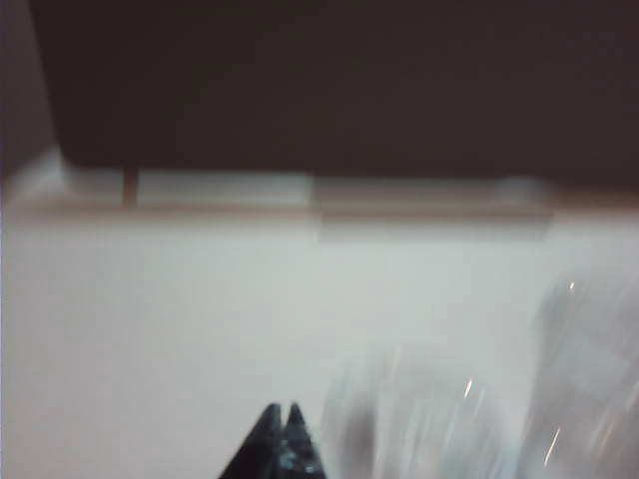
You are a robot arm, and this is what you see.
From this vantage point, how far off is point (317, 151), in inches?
31.0

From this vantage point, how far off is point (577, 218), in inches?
29.6

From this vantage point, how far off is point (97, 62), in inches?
26.9

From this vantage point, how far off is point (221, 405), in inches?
14.6

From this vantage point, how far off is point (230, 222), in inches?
26.3

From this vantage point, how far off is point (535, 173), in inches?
33.3

